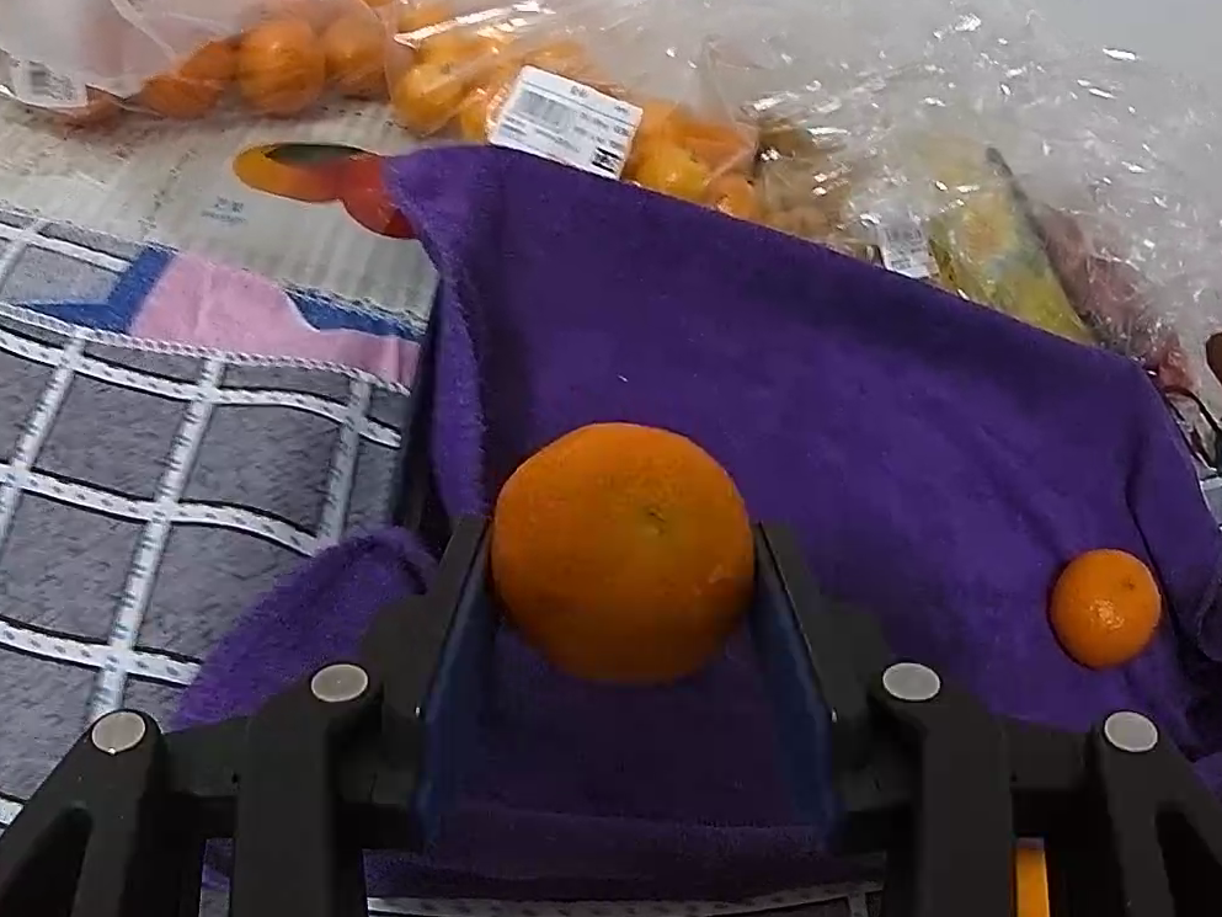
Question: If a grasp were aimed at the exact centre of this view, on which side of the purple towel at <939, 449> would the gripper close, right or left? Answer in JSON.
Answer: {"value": "left"}

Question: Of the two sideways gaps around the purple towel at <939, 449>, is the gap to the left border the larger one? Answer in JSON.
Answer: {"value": "yes"}

